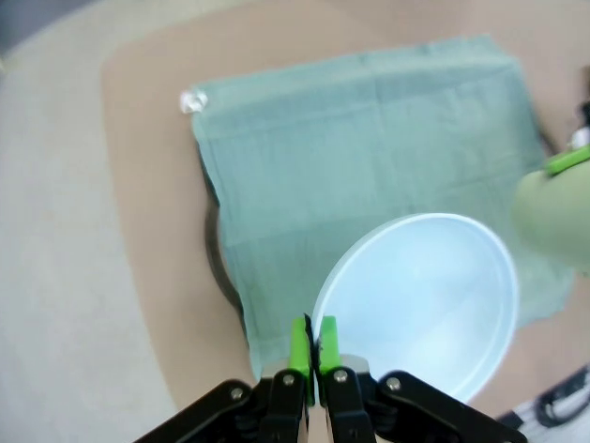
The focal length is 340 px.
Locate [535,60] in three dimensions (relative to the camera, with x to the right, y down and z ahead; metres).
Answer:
(0.388, -0.261, 0.407)

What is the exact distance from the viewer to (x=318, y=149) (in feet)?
1.108

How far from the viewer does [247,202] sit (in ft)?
1.082

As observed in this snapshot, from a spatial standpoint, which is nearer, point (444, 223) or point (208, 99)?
point (444, 223)

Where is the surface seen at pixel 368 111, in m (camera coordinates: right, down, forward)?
(0.079, -0.118, 0.347)

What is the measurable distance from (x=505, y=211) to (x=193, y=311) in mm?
371

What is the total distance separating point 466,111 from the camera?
1.190 feet

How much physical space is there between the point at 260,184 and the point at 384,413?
26.3cm

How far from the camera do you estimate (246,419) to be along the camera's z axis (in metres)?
0.098

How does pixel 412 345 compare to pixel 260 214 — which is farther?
pixel 260 214

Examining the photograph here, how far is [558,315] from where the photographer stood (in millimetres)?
391

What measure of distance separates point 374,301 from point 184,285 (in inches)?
9.00

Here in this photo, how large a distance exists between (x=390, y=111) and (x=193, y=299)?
29.0 cm

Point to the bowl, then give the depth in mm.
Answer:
(426, 297), 161 mm

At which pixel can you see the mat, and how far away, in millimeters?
(370,137), 347 millimeters

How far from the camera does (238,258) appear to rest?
0.330 meters

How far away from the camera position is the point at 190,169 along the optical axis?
13.13 inches

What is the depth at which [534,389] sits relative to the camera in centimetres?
37.7
